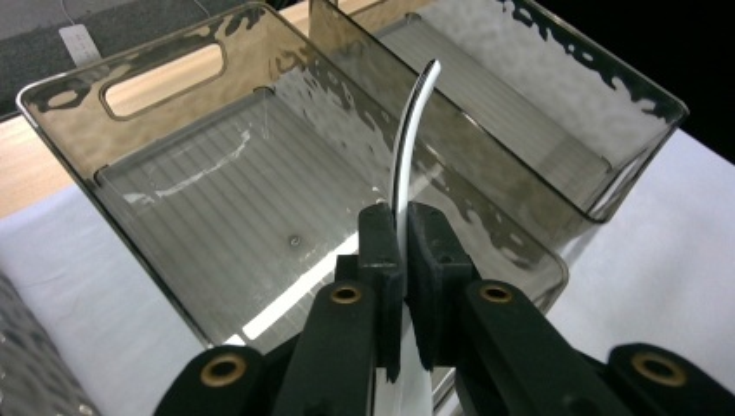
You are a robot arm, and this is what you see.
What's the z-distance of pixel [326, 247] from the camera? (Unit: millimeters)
258
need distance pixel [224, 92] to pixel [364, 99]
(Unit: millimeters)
125
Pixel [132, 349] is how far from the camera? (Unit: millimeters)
211
